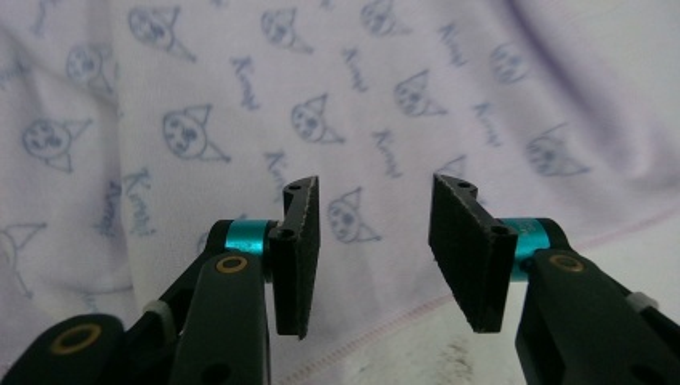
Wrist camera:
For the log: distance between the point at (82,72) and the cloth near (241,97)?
0.080 m
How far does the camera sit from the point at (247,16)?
0.186 m
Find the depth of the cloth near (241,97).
0.177 m
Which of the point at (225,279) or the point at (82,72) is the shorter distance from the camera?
the point at (225,279)
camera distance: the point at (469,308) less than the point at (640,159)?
yes
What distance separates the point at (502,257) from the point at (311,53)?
0.150 m
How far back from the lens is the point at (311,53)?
0.186 m
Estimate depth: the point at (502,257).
0.075 m
